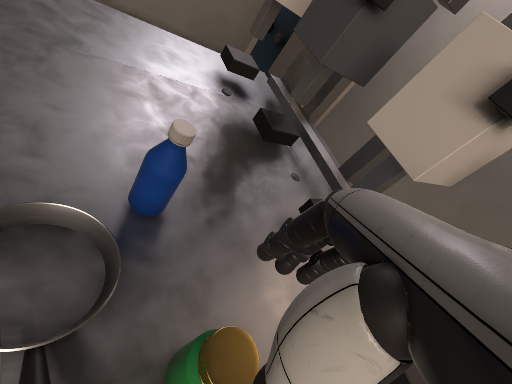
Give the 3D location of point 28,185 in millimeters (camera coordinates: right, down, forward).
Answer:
(-279, -8, 335)

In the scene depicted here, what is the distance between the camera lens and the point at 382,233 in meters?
0.107

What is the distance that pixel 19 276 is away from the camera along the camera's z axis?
0.278 meters

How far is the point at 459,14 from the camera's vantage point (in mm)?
2183

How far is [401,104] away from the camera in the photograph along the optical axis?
0.395 metres

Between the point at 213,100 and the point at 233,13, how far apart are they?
279.8 centimetres

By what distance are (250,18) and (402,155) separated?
128.50 inches

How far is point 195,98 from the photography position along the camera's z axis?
2.177ft

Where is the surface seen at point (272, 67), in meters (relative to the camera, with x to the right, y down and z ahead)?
(0.065, -0.488, 1.071)

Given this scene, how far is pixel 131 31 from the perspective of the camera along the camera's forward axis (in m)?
0.708

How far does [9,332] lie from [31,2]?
64.8 centimetres

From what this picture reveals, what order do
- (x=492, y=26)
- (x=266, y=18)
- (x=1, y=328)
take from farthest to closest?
(x=266, y=18) → (x=492, y=26) → (x=1, y=328)

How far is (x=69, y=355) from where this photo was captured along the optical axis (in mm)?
263

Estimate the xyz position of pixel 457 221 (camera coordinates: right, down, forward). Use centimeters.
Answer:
(157.9, 23.1, 214.2)

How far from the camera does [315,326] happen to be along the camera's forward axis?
9.7 cm

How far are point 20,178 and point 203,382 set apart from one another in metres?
0.319

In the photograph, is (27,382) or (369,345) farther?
(27,382)

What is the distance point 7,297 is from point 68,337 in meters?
0.069

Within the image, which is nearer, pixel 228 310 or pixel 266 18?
pixel 228 310

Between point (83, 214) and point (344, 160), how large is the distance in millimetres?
2880

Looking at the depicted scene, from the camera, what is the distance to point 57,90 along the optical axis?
448 millimetres

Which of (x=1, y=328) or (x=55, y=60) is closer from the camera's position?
(x=1, y=328)

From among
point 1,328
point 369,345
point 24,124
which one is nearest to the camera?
point 369,345
